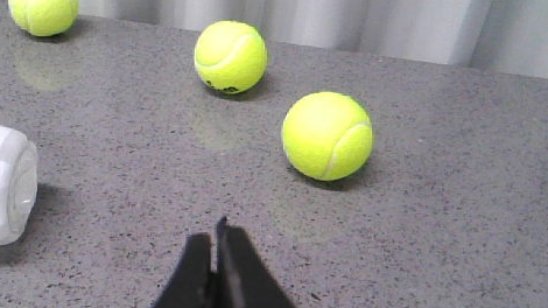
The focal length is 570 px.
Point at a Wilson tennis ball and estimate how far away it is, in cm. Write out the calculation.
Pixel: (230, 54)
Endpoints: (195, 45), (265, 68)
Span in the image = sqrt((265 - 195)**2 + (68 - 45)**2) = 74 px
Physical span ~ 6.7 cm
Distance from the camera = focal length * physical span / span in the image = 570 * 6.7 / 74 = 51.6 cm
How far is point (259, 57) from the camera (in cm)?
51.8
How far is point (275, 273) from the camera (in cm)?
35.6
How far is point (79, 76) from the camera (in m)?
0.54
